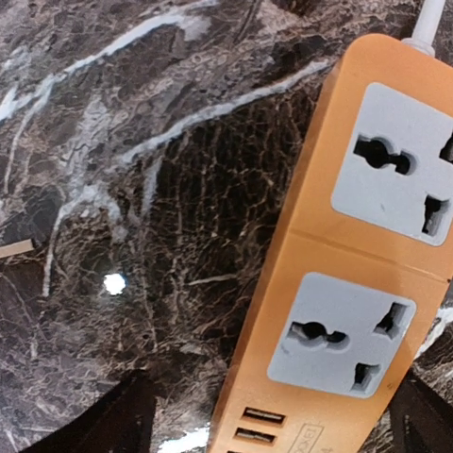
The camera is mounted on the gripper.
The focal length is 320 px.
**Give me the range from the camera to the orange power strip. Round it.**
4 inches

